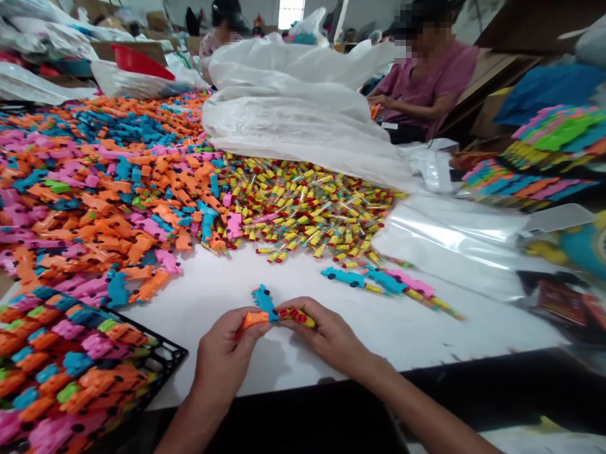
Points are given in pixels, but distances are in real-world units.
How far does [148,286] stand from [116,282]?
0.051 m

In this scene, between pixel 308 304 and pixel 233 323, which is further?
pixel 308 304

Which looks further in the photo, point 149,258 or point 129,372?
point 149,258

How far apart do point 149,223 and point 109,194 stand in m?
0.129

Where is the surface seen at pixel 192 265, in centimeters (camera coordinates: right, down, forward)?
(-22.2, 10.3, 36.5)

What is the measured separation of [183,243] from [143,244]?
0.072m

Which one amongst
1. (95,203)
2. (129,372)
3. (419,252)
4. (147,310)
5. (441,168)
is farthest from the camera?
(441,168)

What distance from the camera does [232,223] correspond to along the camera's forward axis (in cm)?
41.5

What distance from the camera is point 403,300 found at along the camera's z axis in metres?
0.401

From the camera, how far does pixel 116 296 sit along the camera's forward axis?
10.58 inches

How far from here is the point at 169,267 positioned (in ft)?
1.098

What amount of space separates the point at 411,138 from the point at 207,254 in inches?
39.97

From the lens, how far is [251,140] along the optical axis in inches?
17.59

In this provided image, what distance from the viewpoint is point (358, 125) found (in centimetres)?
64.8

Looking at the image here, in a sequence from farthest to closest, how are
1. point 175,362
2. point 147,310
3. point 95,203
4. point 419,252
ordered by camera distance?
1. point 419,252
2. point 95,203
3. point 147,310
4. point 175,362

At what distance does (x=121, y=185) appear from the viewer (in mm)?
355

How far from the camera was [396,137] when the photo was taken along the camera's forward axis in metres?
0.937

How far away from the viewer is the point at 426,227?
1.694 ft

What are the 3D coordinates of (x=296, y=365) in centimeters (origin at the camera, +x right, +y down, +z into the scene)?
(-1.2, 25.9, 28.3)

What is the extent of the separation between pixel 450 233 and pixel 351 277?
0.910 feet

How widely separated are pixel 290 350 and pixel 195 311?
0.167 m

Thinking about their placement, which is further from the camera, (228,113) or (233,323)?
(228,113)

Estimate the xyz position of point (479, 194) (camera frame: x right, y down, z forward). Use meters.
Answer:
(0.440, -0.111, 0.630)
